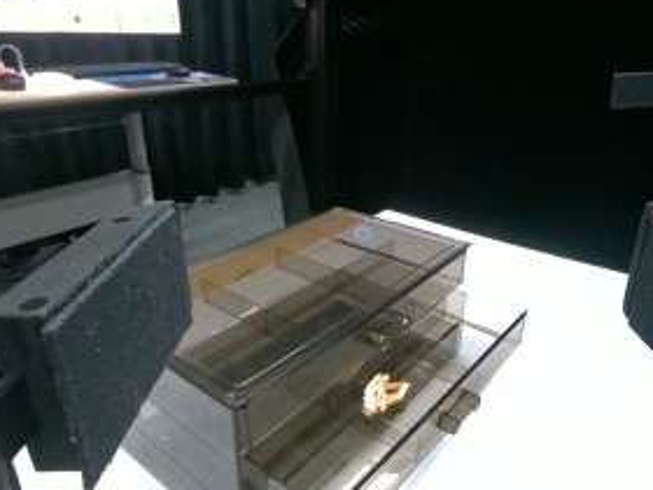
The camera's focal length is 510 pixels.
camera to pixel x=192, y=437 distance pls Answer: 10.3 inches
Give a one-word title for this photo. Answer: Organizer
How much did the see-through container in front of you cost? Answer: I can't tell its price from the photo.
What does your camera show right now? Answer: A smoky, see-through drawer unit sits on a white surface between dark gripper fingers, with a drawer pulled open and a small gold-coloured item in it, and a desk and dark curtains behind.
camera to the box at x=320, y=306 distance pls Answer: 12.8 inches
What depth would a depth sensor at the camera report for pixel x=45, y=78? Answer: 54.9 inches
